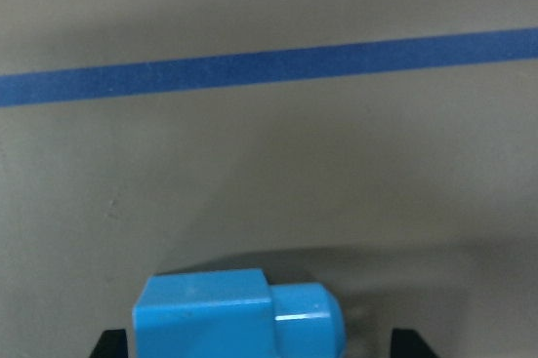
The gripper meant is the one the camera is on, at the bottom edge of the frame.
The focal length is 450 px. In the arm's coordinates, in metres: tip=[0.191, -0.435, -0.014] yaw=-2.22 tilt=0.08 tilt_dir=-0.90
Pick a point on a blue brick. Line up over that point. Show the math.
Blue brick: pixel (206, 342)
Going straight down, the gripper lands at: (263, 340)
Offset right in the image ≈ -0.019 m
Offset up in the image ≈ 0.015 m
Image right, in the arm's axes = (cos(yaw), sin(yaw)) = (cos(-2.22), sin(-2.22)) = (-0.605, -0.797)
Image up, in the arm's axes = (-sin(yaw), cos(yaw)) = (0.797, -0.605)
Move = offset right × image right + offset up × image up = -0.019 × (-0.605, -0.797) + 0.015 × (0.797, -0.605) = (0.023, 0.006) m
Goal = tip + move = (0.191, -0.435) + (0.023, 0.006) = (0.214, -0.429) m
Length of the move = √(0.023² + 0.006²) = 0.024 m
Lined up already (within 0.02 m)? 0.024 ≥ 0.02, so no
